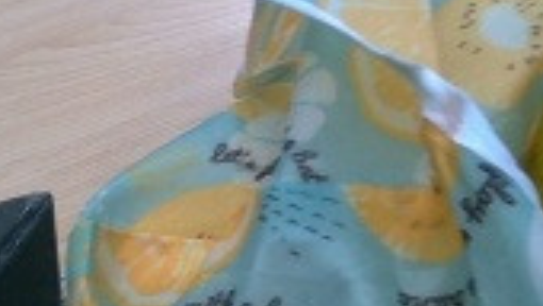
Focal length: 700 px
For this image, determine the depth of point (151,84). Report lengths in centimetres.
27.9 centimetres

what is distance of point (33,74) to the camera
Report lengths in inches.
11.3 inches

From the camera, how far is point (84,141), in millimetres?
258 millimetres

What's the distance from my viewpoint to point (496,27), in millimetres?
187 millimetres

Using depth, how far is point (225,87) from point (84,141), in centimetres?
5.9 centimetres

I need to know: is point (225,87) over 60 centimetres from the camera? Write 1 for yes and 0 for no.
0

